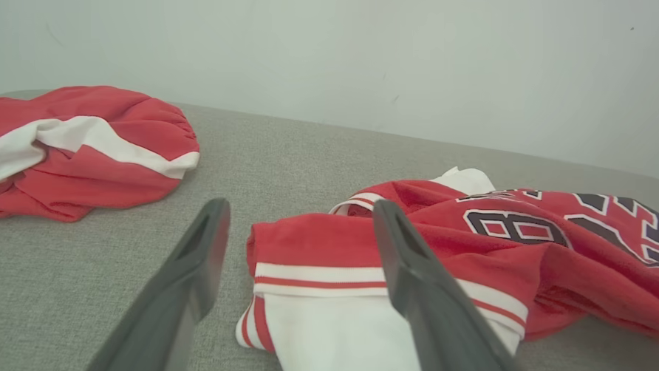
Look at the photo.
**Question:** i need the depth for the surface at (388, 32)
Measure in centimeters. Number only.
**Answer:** 60.6

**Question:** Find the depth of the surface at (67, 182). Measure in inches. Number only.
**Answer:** 8.7

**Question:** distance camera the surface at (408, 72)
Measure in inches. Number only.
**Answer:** 25.3

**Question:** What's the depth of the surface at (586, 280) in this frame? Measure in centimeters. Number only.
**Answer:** 22.4

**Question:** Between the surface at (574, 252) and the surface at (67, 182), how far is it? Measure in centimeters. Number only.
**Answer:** 32.6

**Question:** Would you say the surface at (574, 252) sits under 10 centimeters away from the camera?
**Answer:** no

